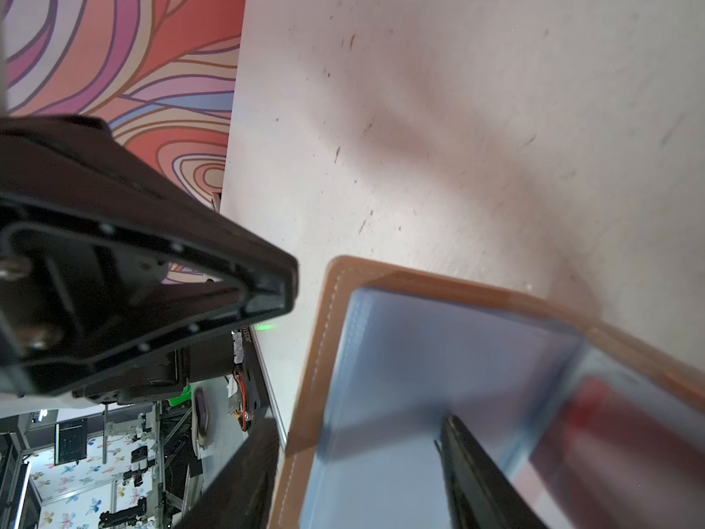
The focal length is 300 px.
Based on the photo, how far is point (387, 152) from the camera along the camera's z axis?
156mm

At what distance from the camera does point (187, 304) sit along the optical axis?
3.99 inches

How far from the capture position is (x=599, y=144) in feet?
0.26

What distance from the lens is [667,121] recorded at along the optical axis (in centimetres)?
6.9

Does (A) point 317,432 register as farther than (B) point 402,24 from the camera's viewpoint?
No

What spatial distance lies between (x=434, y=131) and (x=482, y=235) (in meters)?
0.05

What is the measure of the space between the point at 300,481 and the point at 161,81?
1.816 ft

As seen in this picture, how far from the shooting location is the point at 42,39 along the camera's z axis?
0.39 m

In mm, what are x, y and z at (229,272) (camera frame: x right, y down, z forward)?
(-36, 2, 88)

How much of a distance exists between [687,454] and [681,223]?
0.05 meters

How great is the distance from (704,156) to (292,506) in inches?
5.39

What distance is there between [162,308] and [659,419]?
148 mm

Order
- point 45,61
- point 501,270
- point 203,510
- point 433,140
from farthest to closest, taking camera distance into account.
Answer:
point 45,61
point 433,140
point 501,270
point 203,510

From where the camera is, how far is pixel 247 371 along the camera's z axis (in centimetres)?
35.4

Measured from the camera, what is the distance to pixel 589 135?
0.08 meters

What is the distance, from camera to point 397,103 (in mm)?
150

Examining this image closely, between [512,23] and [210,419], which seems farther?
[210,419]

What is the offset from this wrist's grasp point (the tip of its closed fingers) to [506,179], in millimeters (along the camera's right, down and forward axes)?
(52, -78, 7)

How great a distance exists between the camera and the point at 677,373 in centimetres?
7.0

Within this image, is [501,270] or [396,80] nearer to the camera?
[501,270]

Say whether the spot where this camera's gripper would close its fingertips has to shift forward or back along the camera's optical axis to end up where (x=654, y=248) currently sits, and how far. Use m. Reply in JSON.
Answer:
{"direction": "back", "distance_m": 0.023}

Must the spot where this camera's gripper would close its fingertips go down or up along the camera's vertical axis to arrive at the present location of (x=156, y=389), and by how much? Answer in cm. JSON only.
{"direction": "down", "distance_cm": 7.5}

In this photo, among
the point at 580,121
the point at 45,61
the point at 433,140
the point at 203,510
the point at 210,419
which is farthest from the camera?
the point at 210,419

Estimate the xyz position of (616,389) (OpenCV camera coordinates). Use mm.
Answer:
(73, 32, 80)

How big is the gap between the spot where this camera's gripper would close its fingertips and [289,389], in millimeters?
198

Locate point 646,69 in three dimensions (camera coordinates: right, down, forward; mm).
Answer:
(73, -45, 71)
